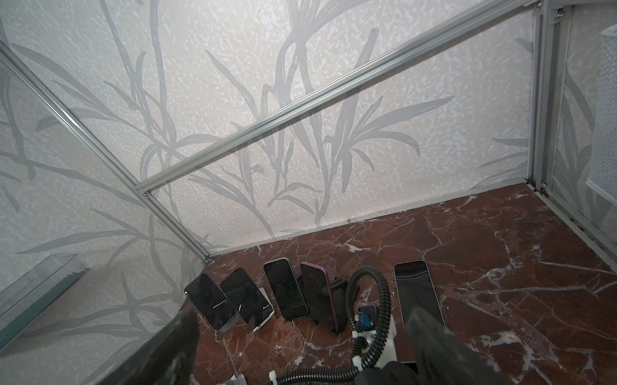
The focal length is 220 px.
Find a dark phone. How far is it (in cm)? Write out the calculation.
Pixel: (202, 290)
Opposite edges: (193, 280), (227, 321)
Apparent span = sqrt((227 - 193)**2 + (321 - 280)**2) = 53 px
Real span ~ 14.6 cm
Depth = focal length * real span / apparent span = 220 * 14.6 / 53 = 60.6 cm
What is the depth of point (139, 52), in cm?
58.0
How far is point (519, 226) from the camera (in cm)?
46.4
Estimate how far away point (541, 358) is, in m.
0.32
